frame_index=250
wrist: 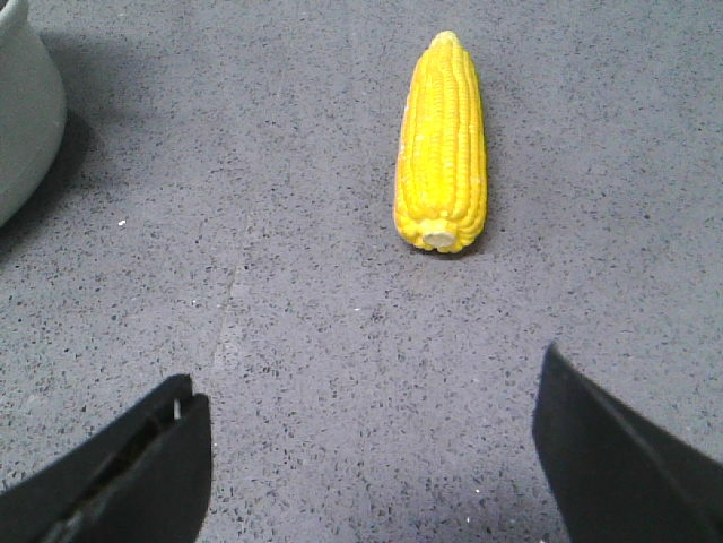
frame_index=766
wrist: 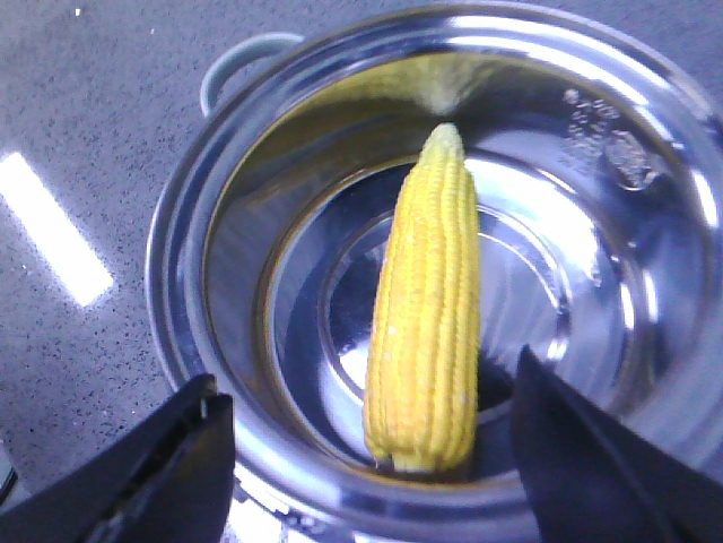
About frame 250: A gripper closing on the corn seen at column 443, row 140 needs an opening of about 5 cm.
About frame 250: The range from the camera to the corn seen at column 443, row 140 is 31 cm.
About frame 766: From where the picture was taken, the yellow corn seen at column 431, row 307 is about 23 cm away.
